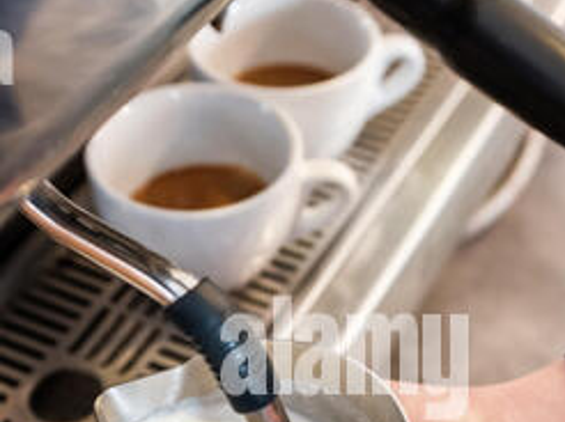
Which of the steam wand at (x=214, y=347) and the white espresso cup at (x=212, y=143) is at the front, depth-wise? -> steam wand
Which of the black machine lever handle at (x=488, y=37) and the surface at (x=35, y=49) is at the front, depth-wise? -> surface at (x=35, y=49)
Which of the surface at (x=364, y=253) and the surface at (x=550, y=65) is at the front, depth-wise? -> surface at (x=550, y=65)
